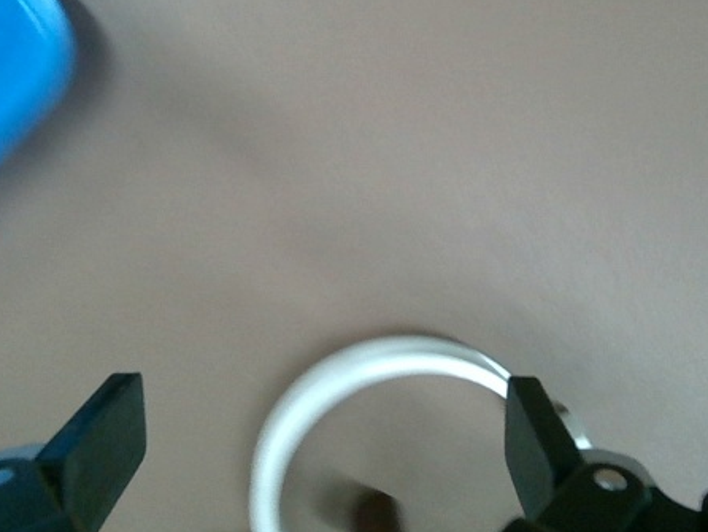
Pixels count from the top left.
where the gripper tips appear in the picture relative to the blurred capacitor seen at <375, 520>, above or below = above
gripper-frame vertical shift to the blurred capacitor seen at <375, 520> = down 5.4 inches
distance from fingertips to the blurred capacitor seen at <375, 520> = 8.2 inches
